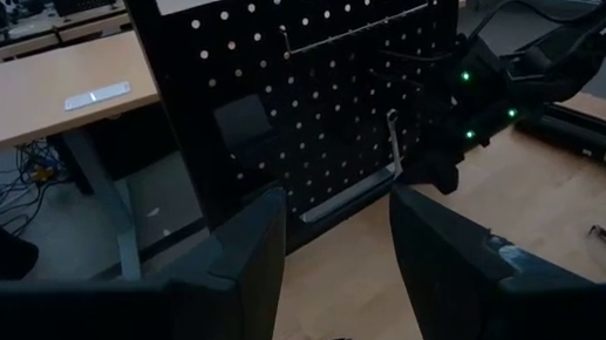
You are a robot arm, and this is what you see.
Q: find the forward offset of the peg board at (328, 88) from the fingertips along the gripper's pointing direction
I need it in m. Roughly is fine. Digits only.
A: 0.40
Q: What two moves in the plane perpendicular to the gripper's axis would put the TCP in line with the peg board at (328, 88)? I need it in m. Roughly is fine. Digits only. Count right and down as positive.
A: 0.02, 0.05
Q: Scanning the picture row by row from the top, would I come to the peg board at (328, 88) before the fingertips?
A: yes
